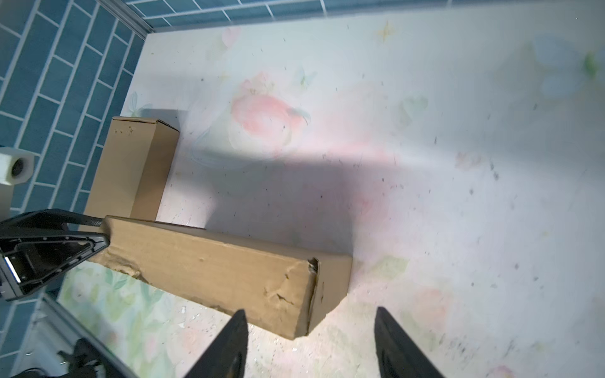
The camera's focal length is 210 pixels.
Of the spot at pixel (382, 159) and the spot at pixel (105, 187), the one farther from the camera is the spot at pixel (105, 187).
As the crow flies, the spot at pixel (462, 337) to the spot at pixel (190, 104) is 621 mm.
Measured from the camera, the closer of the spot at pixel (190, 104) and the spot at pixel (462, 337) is the spot at pixel (462, 337).
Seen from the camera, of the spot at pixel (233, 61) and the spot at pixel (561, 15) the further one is the spot at pixel (233, 61).
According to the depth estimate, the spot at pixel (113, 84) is 607 mm from the camera.
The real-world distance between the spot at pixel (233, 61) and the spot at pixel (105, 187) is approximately 378 mm.
